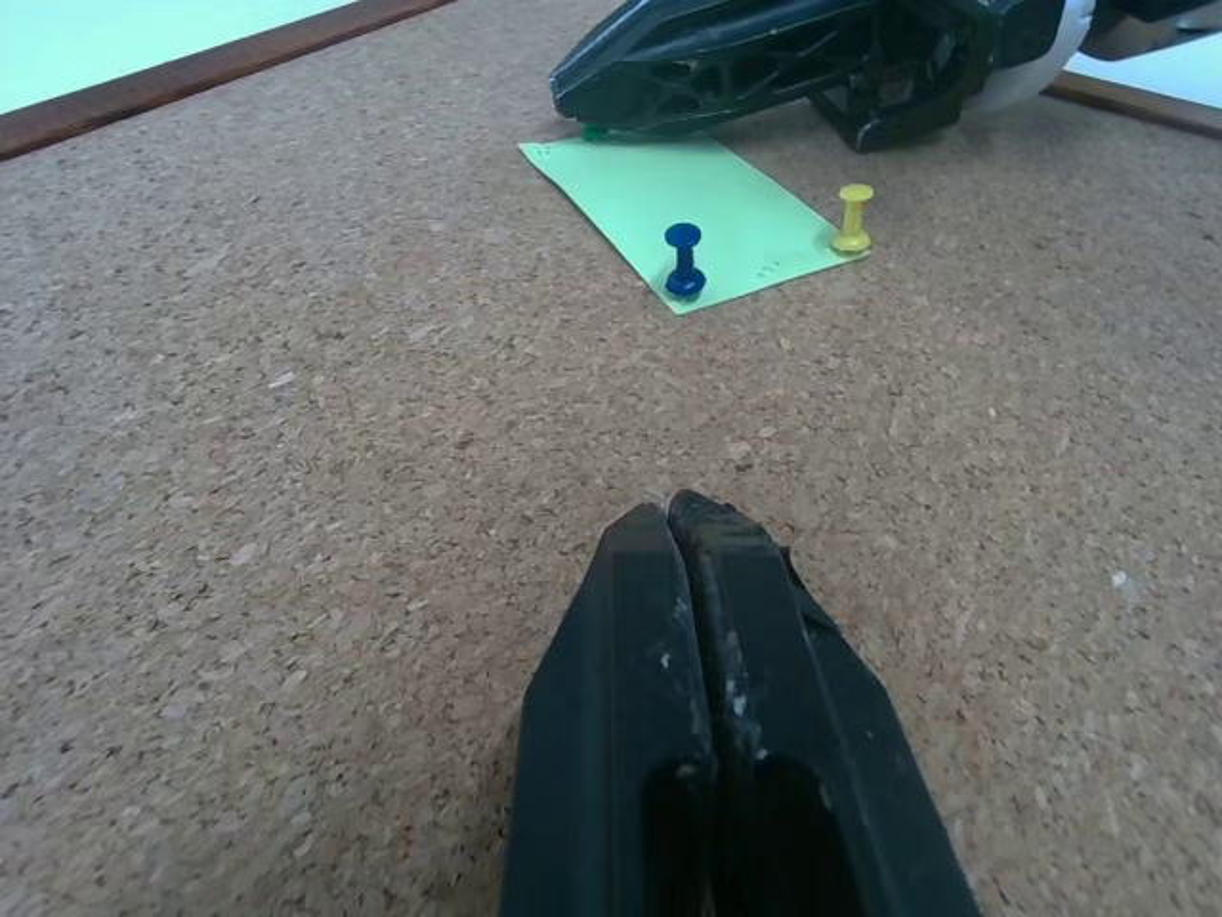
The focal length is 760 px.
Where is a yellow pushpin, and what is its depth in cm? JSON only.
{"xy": [850, 239], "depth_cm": 16.0}
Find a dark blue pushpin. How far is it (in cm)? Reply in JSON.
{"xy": [684, 281], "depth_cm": 14.7}
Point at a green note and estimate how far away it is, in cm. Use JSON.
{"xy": [634, 186], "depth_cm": 17.8}
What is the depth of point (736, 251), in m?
0.161
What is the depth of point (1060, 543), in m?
0.111
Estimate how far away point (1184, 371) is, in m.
0.139
